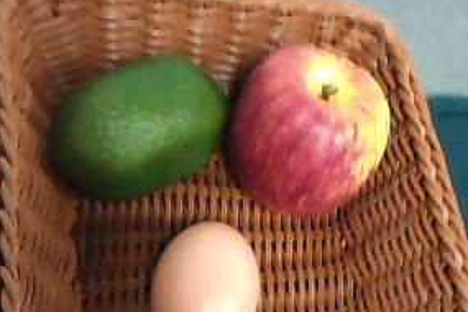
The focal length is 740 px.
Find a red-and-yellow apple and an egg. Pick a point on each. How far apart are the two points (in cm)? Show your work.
Red-and-yellow apple: pixel (309, 128), depth ≈ 31.3 cm
Egg: pixel (206, 291), depth ≈ 29.4 cm
Gap across the image ≈ 7.8 cm
Depth gap = 31.3 − 29.4 = 1.9 cm
Distance = √(gap across the image² + depth gap²) = √(7.8² + 1.9²) = 8.0 cm
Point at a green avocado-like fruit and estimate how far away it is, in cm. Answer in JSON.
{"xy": [140, 122], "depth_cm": 30.1}
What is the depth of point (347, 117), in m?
0.320
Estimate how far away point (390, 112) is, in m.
0.341
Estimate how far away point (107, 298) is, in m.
0.317
